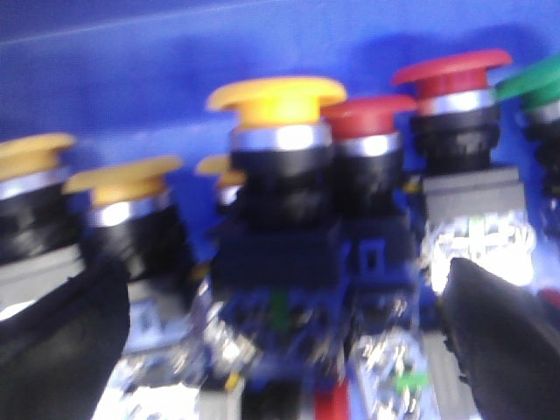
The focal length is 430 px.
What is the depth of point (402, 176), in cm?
14.5
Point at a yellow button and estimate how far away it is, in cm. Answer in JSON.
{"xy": [273, 101], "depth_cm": 11.0}
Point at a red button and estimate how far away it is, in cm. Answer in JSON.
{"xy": [456, 73], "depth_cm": 13.7}
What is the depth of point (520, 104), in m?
0.153
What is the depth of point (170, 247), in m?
0.146
